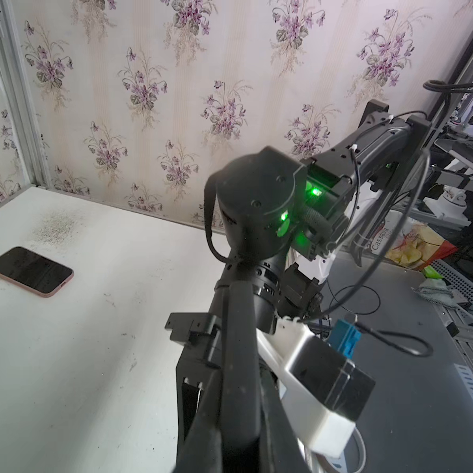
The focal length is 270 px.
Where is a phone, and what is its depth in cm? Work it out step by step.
Location: (22, 267)
Endpoints: (22, 287), (37, 254)
Span in the image = √((37 − 22)² + (287 − 254)²) = 36 px
True span ≈ 7.6 cm
Depth = focal length × true span / span in the image = 270 × 7.6 / 36 = 57.0 cm
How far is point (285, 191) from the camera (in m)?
0.206
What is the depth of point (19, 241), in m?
0.622
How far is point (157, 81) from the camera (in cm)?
67.9
